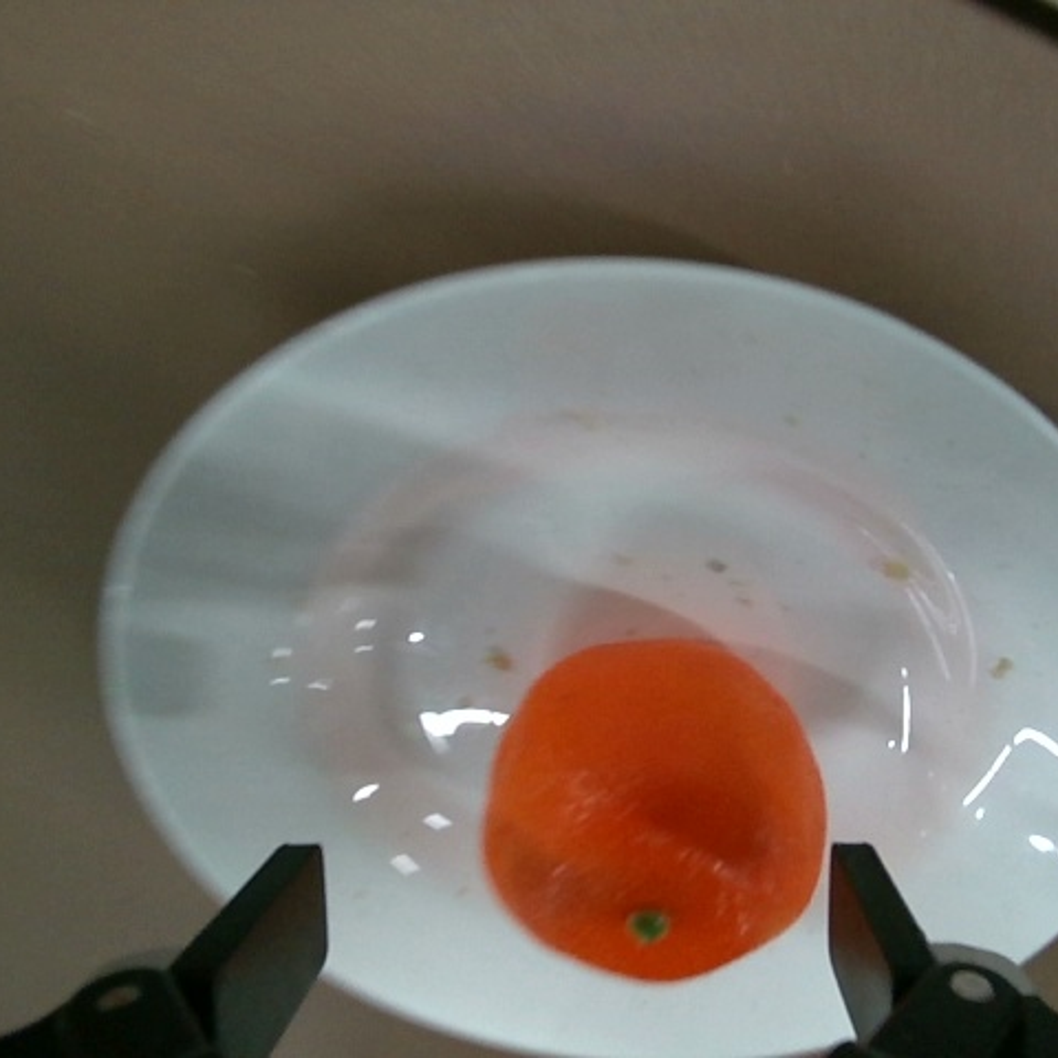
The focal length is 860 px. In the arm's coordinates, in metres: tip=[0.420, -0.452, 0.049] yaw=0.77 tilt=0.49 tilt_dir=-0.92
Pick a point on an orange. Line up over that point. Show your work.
Orange: pixel (653, 805)
Spot straight below the gripper: (581, 847)
Gap right in the image ≈ 0.014 m
Gap up in the image ≈ 0.007 m
Image right, in the arm's axes = (cos(yaw), sin(yaw)) = (cos(0.77), sin(0.77)) = (0.718, 0.696)
Image up, in the arm's axes = (-sin(yaw), cos(yaw)) = (-0.696, 0.718)
Move = gap right × image right + gap up × image up = 0.014 × (0.718, 0.696) + 0.007 × (-0.696, 0.718) = (0.005, 0.015) m
New position = tip + move = (0.420, -0.452) + (0.005, 0.015) = (0.425, -0.437) m
Length of the move = √(0.005² + 0.015²) = 0.016 m
Lined up before moving (within 0.02 m)? 0.016 < 0.02, so yes
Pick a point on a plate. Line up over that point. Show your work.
Plate: pixel (232, 508)
Spot straight below the gripper: (581, 847)
Gap right in the image ≈ -0.074 m
Gap up in the image ≈ 0.053 m
Image right, in the arm's axes = (cos(yaw), sin(yaw)) = (cos(0.77), sin(0.77)) = (0.718, 0.696)
Image up, in the arm's axes = (-sin(yaw), cos(yaw)) = (-0.696, 0.718)
Move = gap right × image right + gap up × image up = -0.074 × (0.718, 0.696) + 0.053 × (-0.696, 0.718) = (-0.090, -0.013) m
New position = tip + move = (0.420, -0.452) + (-0.090, -0.013) = (0.330, -0.465) m
Length of the move = √((-0.090)² + (-0.013)²) = 0.091 m
Lined up before moving (within 0.02 m)? 0.091 ≥ 0.02, so no
